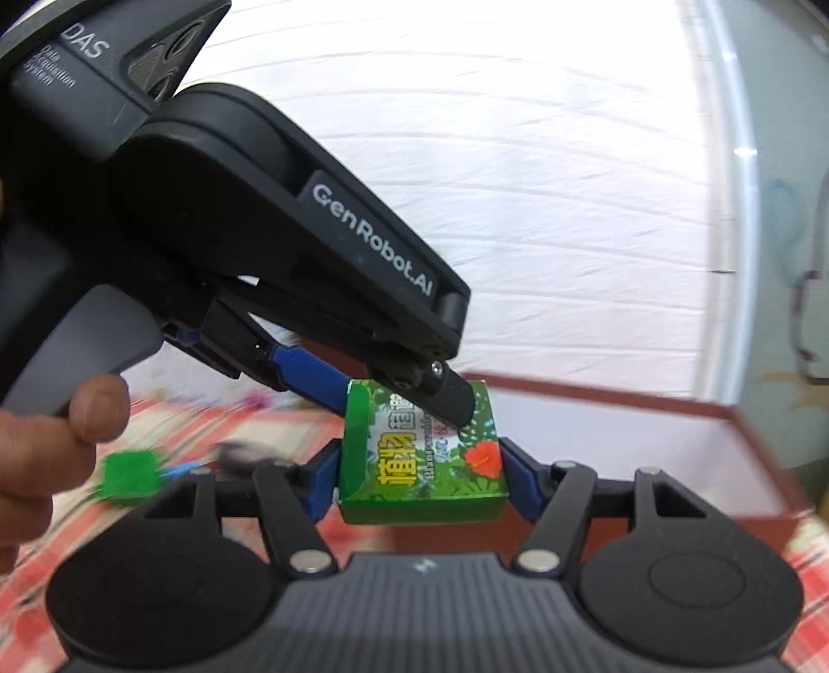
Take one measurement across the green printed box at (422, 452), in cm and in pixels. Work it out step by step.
True span: about 5.1 cm
Opposite edges: (342, 451), (500, 454)
Span in pixels = sqrt((500 - 342)^2 + (454 - 451)^2) = 158 px
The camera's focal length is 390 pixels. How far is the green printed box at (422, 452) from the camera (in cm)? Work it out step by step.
Depth = focal length * true span / span in pixels = 390 * 5.1 / 158 = 12.6 cm
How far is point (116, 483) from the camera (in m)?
0.268
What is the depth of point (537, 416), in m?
0.349
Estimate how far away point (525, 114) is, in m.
0.472
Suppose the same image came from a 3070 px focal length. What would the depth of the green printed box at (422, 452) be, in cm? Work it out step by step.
Depth = focal length * true span / span in pixels = 3070 * 5.1 / 158 = 99.1 cm
